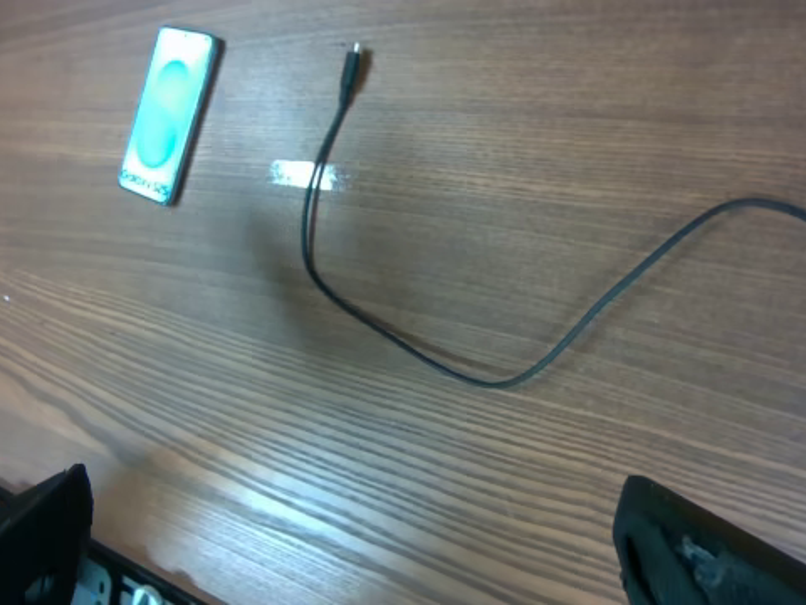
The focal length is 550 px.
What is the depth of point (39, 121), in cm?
55.7
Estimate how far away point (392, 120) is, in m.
0.376
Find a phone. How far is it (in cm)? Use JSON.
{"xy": [185, 49], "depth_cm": 45.4}
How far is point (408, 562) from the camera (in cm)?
36.6
